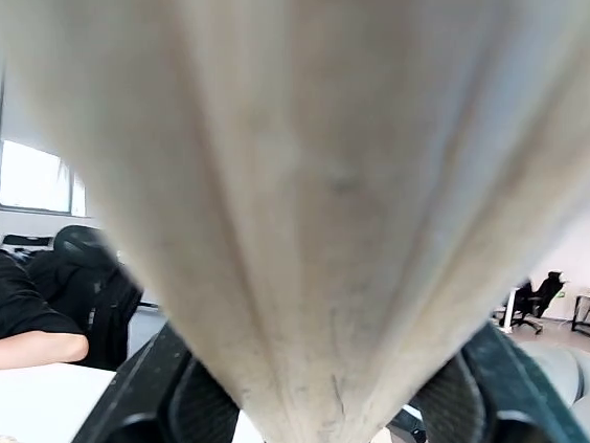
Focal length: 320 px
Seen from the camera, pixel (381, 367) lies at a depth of 57 millimeters.
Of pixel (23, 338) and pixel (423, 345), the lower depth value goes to pixel (423, 345).
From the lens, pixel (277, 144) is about 38 millimeters away.
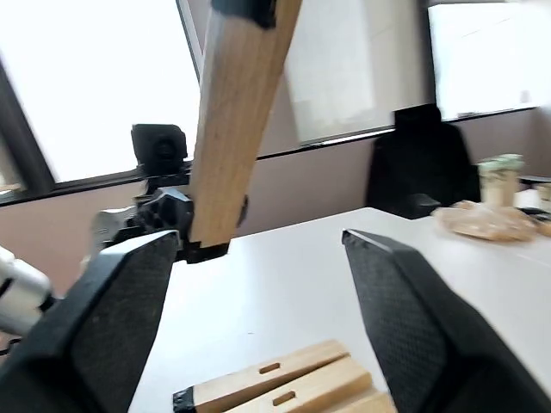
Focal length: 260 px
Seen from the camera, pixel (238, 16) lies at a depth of 118 millimeters.
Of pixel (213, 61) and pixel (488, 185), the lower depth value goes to pixel (213, 61).
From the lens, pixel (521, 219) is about 575 millimeters away.
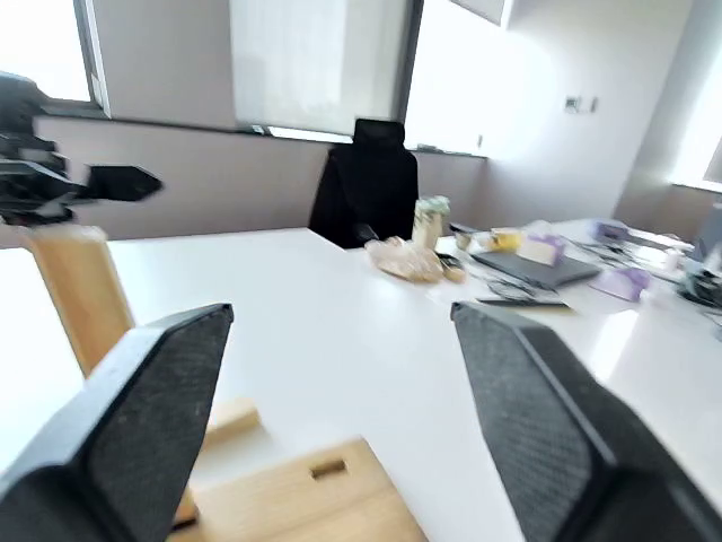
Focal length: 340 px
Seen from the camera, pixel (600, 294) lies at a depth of 788 millimeters.
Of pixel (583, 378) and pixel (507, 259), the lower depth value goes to pixel (583, 378).
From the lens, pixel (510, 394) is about 71 millimeters away.
